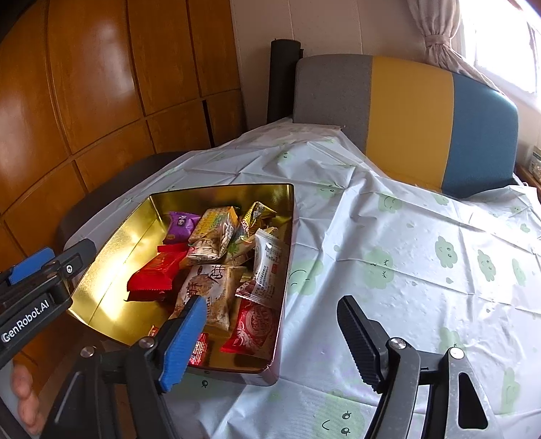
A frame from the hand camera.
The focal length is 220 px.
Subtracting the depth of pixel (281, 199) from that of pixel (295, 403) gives -20.9 centimeters.
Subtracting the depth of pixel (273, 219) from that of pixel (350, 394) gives -15.5 centimeters.
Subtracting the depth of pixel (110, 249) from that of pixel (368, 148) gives 60.2 centimeters.
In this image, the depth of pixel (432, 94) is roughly 61.9 centimeters.
